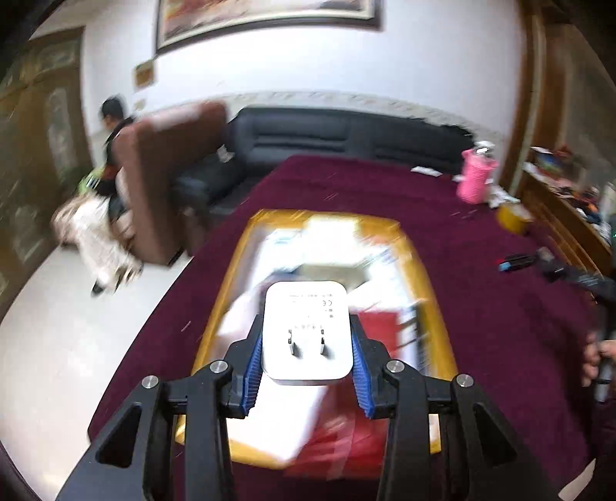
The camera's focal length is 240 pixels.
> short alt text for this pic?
Gripper holding a white plug adapter
> Range to the white plug adapter at [308, 332] (cm)?
About 10.1 centimeters
> Which one's nearer, the point at [166, 174] or the black sofa at [347, 135]?
The point at [166, 174]
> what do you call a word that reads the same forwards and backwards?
It's called a palindrome.
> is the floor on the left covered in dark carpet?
No, it's pale and shiny.
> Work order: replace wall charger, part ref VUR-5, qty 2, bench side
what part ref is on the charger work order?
The part ref is VUR-5.
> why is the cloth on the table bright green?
It isn't green, the cloth is a dark maroon-purple.
